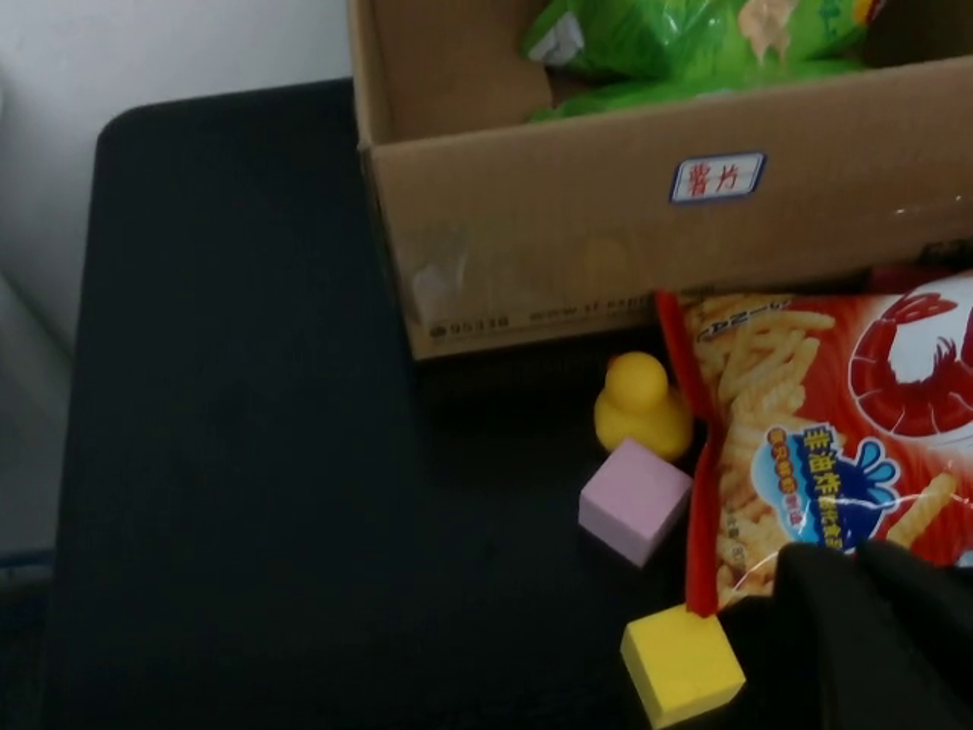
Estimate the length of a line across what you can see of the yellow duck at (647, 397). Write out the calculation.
True size ~ 4.2 cm
Edge pixels: (640, 443), (654, 357)
Apparent size = sqrt((654 - 640)**2 + (443 - 357)**2) = 87 px
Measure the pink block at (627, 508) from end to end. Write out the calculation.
True size ~ 4.7 cm
Edge pixels: (604, 541), (662, 459)
Apparent size = sqrt((662 - 604)**2 + (541 - 459)**2) = 100 px
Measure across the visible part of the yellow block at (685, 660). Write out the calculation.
True size ~ 4.2 cm
Edge pixels: (634, 681), (728, 643)
Apparent size = sqrt((728 - 634)**2 + (681 - 643)**2) = 101 px
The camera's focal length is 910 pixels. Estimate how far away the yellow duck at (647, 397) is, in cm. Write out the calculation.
Distance = focal length * true size / apparent size = 910 * 4.2 / 87 = 43.9 cm
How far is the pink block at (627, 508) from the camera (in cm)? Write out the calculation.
Distance = focal length * true size / apparent size = 910 * 4.7 / 100 = 42.8 cm
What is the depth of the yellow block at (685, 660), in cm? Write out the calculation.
Distance = focal length * true size / apparent size = 910 * 4.2 / 101 = 37.8 cm
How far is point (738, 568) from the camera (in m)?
0.370
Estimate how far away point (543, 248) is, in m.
0.421
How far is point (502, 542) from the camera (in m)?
0.437
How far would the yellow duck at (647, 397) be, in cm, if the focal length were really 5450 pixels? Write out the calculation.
Distance = focal length * true size / apparent size = 5450 * 4.2 / 87 = 263.1 cm
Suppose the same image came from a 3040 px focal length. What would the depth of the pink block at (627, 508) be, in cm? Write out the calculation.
Distance = focal length * true size / apparent size = 3040 * 4.7 / 100 = 142.9 cm
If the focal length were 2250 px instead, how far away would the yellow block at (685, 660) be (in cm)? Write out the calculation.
Distance = focal length * true size / apparent size = 2250 * 4.2 / 101 = 93.6 cm
